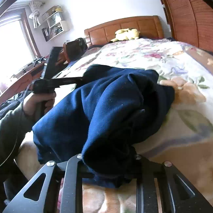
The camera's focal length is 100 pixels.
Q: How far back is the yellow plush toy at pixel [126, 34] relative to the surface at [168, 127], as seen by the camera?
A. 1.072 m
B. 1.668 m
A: A. 1.072 m
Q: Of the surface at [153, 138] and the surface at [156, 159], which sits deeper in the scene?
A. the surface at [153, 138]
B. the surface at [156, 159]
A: A. the surface at [153, 138]
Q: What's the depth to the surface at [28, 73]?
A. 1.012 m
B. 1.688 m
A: A. 1.012 m
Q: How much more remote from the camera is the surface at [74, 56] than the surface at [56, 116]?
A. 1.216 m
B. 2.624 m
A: A. 1.216 m
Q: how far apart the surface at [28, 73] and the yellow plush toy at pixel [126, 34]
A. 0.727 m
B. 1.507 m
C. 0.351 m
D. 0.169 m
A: B. 1.507 m
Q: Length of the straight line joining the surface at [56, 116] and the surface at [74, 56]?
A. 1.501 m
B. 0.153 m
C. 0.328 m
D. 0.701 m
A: A. 1.501 m
